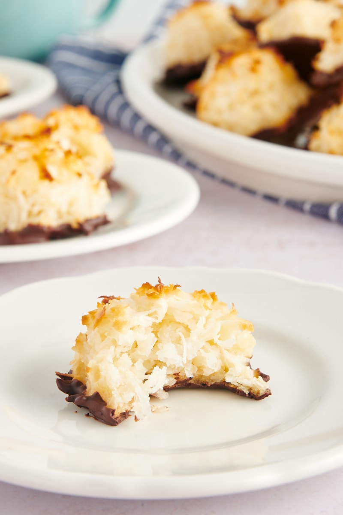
- How long does the coconut macaroon @ (159, 351) measure from end to end?
- 4.9 centimeters.
- The chocolate dipped bottom @ (108, 412): how long?
- 4.8 centimeters.
